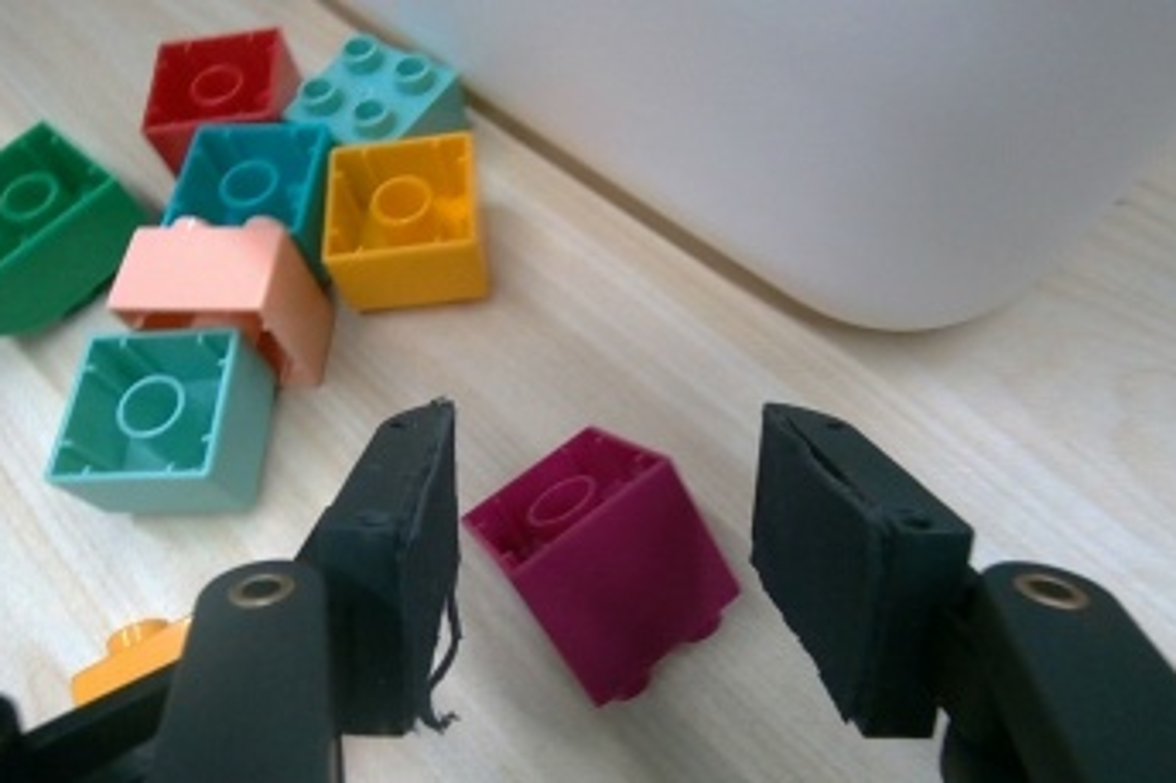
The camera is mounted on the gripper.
deeper object, the yellow-orange block near (401, 217) vs the magenta block near (603, 552) = the yellow-orange block
the turquoise block near (162, 418) distance from viewpoint = 14.7cm
greater camera distance (the pink block near (227, 295), the light teal block near (377, 87)) = the light teal block
spatial distance the magenta block near (603, 552) to the red block near (220, 90) = 16.1cm
length of the magenta block near (603, 552) = 3.7cm
